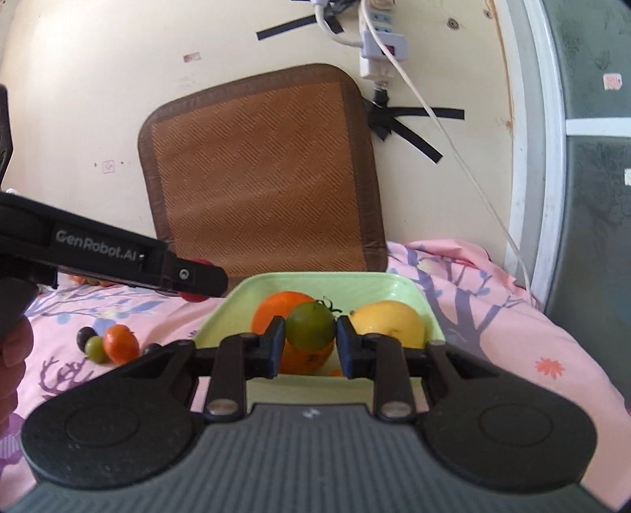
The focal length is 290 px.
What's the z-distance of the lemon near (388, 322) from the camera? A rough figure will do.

19 centimeters

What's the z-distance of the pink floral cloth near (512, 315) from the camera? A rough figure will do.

27 centimeters

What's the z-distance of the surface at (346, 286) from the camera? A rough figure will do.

31 centimeters

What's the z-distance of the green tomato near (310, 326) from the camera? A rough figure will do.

13 centimeters

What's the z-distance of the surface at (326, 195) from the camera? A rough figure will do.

43 centimeters

